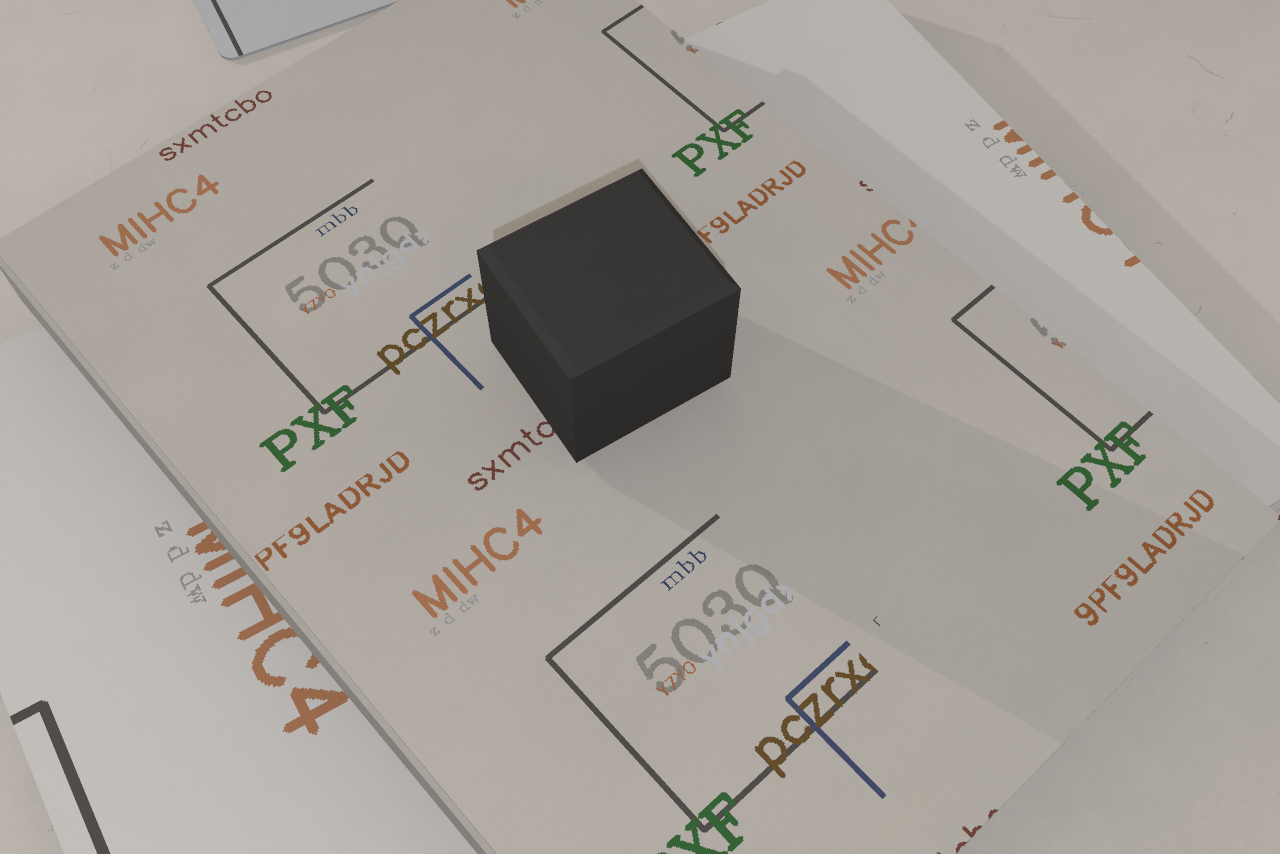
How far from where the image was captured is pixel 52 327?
23.8cm

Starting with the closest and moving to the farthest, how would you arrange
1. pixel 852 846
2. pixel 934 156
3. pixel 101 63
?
1. pixel 852 846
2. pixel 934 156
3. pixel 101 63

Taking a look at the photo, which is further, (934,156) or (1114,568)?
(934,156)

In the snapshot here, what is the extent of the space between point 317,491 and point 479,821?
6.0 centimetres

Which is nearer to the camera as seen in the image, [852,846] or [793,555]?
[852,846]

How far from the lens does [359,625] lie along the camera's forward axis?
0.210 meters

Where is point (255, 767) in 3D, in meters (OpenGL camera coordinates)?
(-0.061, -0.054, -0.216)

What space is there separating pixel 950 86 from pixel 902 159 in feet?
0.076

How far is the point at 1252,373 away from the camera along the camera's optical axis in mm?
264

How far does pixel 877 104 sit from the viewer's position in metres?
0.285

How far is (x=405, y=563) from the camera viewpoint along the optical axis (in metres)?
0.215

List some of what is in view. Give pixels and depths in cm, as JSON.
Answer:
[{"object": "block", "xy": [610, 312], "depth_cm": 20.4}]

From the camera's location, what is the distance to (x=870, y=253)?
0.245m

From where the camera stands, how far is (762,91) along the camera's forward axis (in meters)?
0.286

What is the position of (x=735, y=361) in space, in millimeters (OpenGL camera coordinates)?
(16, 11, -234)

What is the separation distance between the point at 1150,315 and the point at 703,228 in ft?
0.286

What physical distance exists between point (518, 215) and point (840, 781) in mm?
115

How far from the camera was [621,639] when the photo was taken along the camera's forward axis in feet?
0.686
